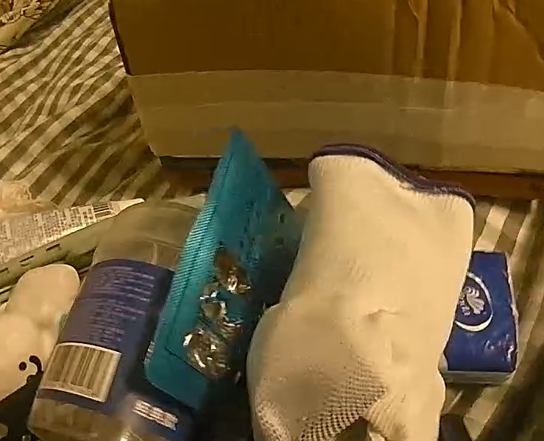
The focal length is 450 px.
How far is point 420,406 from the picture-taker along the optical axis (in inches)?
3.60

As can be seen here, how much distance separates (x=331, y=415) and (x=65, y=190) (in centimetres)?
26.7

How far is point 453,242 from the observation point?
0.460 ft

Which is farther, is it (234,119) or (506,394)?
(234,119)

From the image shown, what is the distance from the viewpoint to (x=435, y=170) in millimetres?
203

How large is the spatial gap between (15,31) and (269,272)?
45.9 cm

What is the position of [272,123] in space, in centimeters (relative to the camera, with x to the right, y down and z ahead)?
(-0.1, -4.5, 20.7)

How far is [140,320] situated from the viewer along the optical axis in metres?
0.13

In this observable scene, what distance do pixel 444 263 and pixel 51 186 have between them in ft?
0.88

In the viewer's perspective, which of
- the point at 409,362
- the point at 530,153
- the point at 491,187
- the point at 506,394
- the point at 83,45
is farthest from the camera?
the point at 83,45

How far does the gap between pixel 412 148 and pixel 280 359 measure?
13.1 cm

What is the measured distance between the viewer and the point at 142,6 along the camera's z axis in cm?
18.0

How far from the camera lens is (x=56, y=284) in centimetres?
16.8

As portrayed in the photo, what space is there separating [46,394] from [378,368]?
9.5cm

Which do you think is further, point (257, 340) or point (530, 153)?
point (530, 153)

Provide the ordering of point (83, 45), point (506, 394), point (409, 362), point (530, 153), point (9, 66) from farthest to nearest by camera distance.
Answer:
1. point (83, 45)
2. point (9, 66)
3. point (530, 153)
4. point (506, 394)
5. point (409, 362)

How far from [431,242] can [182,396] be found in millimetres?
88

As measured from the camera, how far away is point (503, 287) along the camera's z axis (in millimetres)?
160

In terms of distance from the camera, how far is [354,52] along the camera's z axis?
0.565ft

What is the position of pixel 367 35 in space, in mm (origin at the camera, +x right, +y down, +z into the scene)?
(34, -74, 166)

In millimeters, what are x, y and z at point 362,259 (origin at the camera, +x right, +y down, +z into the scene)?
(24, 10, 118)

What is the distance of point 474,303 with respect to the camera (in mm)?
155

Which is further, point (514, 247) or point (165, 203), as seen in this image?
point (514, 247)
